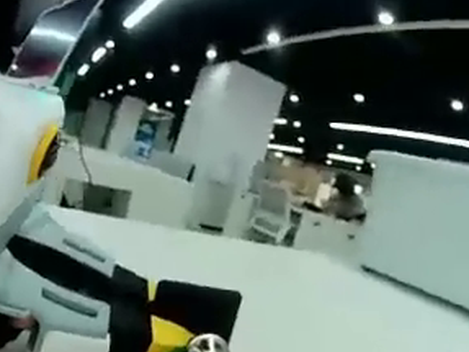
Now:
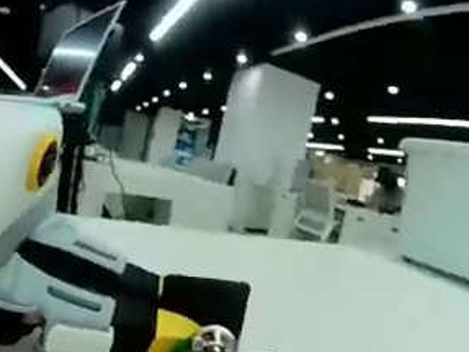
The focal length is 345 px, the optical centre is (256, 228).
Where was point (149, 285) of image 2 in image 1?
[135, 288]
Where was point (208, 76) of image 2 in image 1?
[175, 68]
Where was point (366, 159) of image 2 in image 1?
[325, 164]
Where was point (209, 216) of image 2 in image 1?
[168, 212]
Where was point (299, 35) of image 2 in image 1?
[272, 36]
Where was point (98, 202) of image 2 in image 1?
[59, 189]
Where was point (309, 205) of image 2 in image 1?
[265, 206]
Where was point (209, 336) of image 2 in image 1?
[204, 345]
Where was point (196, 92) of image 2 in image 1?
[162, 83]
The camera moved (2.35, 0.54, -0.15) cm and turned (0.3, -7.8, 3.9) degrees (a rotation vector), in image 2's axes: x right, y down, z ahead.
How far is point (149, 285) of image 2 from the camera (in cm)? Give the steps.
Match in image 1: (135, 288)
Lens distortion: too large to triangulate
Depth by eye: about 17.9 cm
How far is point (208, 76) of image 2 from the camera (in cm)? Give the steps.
Match in image 1: (175, 68)
Lens distortion: too large to triangulate
Depth by eye: about 487.5 cm
